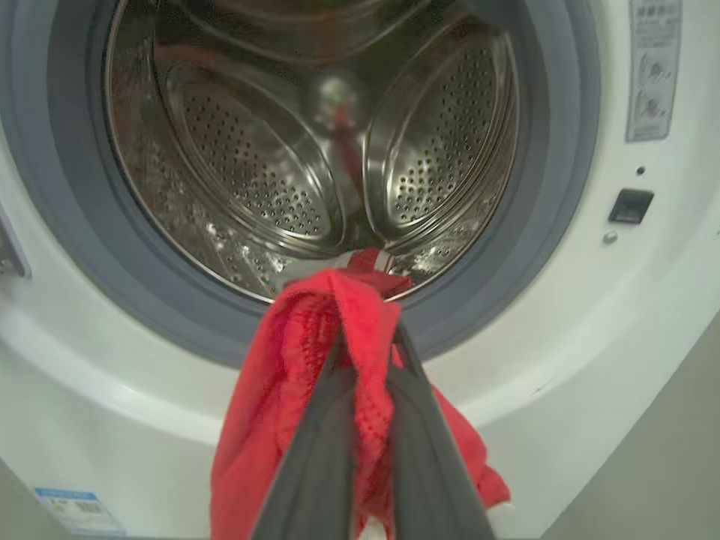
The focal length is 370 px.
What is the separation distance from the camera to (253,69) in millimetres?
513

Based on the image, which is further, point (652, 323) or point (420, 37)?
point (420, 37)

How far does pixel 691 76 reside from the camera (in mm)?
186

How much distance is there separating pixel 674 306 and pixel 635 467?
50.0 centimetres

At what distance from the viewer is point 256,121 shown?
54.9 centimetres

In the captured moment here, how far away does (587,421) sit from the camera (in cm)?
30.9

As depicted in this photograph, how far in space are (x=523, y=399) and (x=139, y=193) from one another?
14.13 inches

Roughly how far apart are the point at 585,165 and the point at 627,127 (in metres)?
0.029

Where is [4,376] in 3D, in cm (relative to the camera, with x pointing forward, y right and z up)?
(27.4, -27.5, -8.2)

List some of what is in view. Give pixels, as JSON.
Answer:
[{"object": "cloth", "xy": [281, 397]}]

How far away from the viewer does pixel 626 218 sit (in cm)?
22.9

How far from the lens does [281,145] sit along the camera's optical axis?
0.566 meters

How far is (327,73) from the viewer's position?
519 millimetres

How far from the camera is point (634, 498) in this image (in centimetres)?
51.5

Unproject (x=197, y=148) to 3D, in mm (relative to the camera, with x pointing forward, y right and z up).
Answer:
(570, -247, 185)

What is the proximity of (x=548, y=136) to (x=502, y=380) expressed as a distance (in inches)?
7.79

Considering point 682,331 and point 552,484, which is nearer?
point 682,331

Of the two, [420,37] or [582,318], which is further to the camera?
[420,37]
